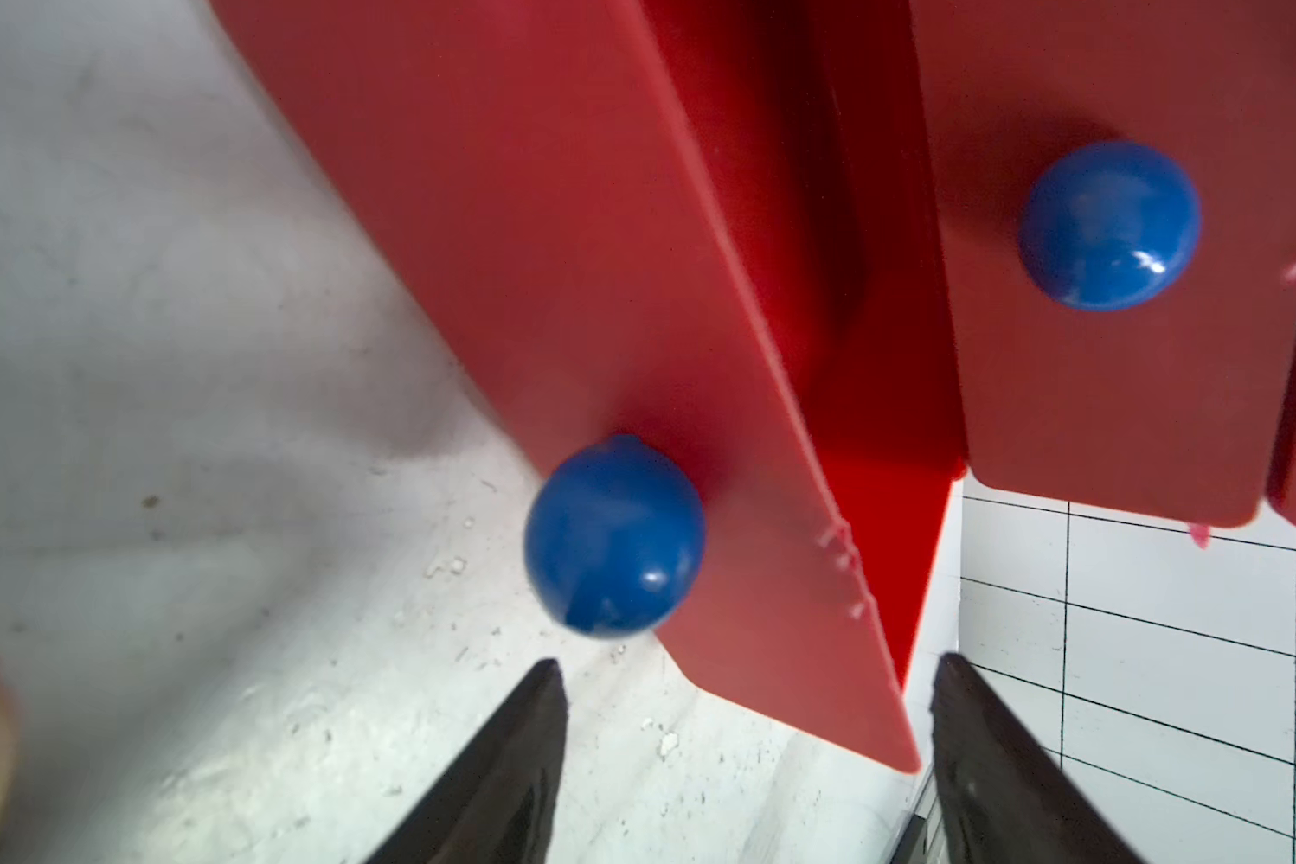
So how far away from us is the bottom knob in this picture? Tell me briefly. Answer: Looking through the camera, the bottom knob is about 90 millimetres away.
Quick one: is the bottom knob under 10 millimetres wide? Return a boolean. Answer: false
